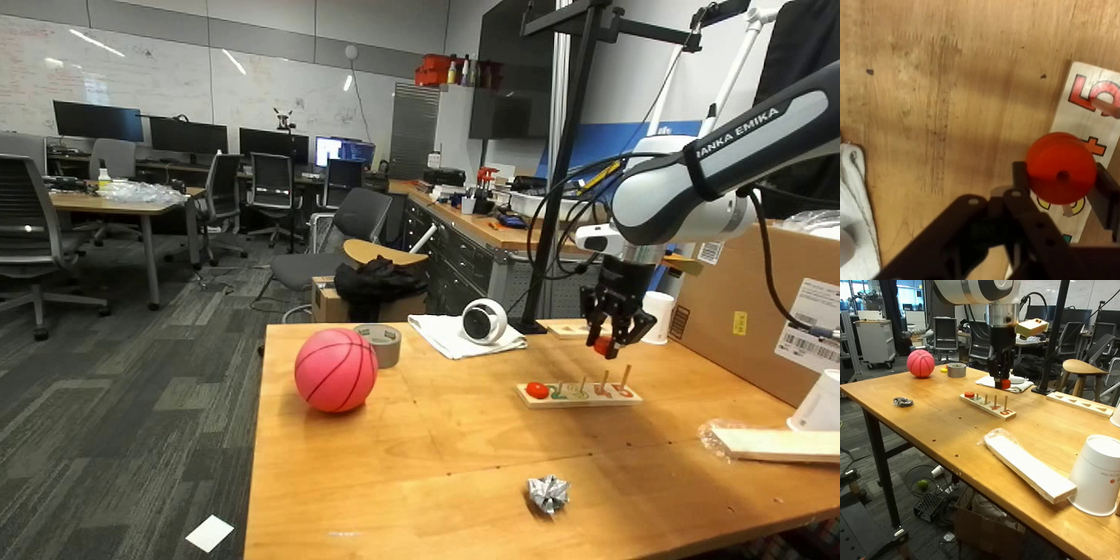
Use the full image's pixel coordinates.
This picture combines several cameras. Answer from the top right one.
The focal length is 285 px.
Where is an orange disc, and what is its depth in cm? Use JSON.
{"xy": [1061, 168], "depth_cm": 14.8}
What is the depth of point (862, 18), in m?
0.23
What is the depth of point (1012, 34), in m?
0.22
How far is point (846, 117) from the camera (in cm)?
24.9
